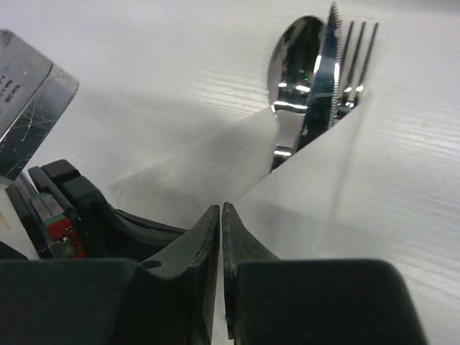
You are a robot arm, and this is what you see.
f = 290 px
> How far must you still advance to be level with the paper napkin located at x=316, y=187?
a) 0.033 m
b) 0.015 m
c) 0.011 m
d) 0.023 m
a) 0.033 m
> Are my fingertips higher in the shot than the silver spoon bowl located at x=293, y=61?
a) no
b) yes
a) no
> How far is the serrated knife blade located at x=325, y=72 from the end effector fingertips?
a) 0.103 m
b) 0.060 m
a) 0.103 m
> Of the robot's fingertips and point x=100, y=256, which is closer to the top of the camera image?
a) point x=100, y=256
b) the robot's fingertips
b) the robot's fingertips
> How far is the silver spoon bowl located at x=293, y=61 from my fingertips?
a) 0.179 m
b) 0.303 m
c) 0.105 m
c) 0.105 m
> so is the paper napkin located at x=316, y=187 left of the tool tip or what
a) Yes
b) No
b) No
